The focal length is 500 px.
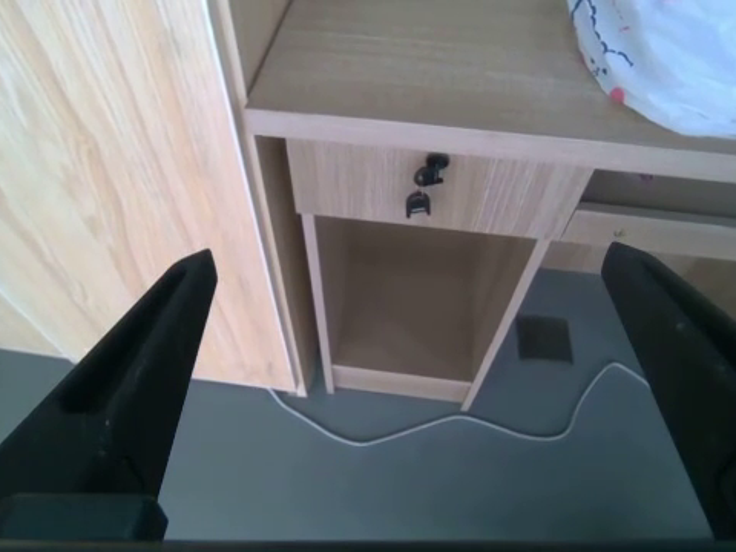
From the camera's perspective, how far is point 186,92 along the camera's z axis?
0.411 meters

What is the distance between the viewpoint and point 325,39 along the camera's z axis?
1.575ft

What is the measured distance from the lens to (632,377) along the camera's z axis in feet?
3.462

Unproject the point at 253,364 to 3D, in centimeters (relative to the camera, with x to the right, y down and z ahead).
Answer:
(-18.9, 14.4, 82.0)

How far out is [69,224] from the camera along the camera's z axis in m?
0.569

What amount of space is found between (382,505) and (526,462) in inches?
11.01

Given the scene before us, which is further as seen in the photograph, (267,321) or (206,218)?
(267,321)

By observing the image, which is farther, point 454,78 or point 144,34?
point 454,78

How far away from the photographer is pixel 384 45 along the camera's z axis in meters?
0.478

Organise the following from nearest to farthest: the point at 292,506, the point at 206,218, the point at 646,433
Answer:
the point at 206,218
the point at 292,506
the point at 646,433

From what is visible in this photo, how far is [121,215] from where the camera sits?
0.545m

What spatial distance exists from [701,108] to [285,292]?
0.473 m

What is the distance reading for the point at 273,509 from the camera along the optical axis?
2.835ft

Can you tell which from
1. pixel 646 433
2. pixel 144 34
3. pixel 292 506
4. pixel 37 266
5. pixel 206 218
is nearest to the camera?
pixel 144 34

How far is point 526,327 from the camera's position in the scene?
1.108m

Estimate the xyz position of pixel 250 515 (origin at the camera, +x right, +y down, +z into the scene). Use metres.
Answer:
(-0.203, 0.411, 0.857)

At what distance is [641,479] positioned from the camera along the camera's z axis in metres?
0.934

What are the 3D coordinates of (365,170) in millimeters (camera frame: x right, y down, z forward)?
(-4, -97, 473)

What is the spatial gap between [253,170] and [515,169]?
24.0 centimetres

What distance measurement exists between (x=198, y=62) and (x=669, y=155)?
38.0 centimetres

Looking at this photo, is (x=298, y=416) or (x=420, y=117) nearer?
(x=420, y=117)

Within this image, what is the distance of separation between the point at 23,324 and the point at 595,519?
101.7 cm

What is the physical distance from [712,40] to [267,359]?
665mm
